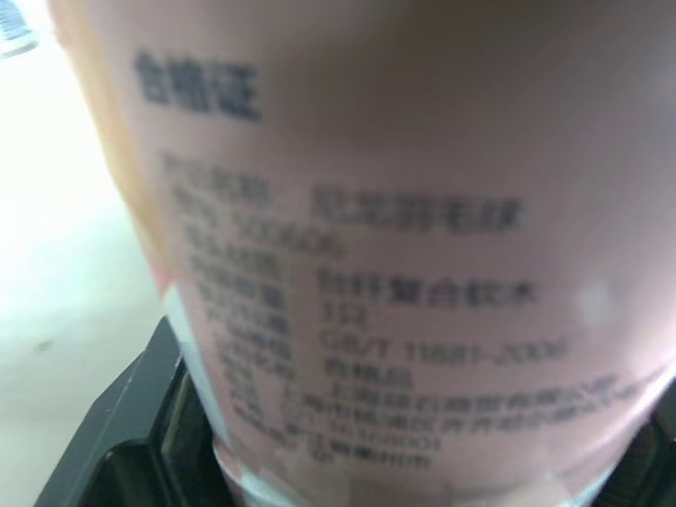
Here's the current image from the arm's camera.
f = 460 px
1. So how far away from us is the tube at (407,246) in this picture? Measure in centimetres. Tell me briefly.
Depth: 4.4 cm.
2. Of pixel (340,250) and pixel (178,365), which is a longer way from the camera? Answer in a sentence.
Pixel (178,365) is farther.
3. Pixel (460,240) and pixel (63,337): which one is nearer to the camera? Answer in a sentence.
Pixel (460,240) is nearer the lens.
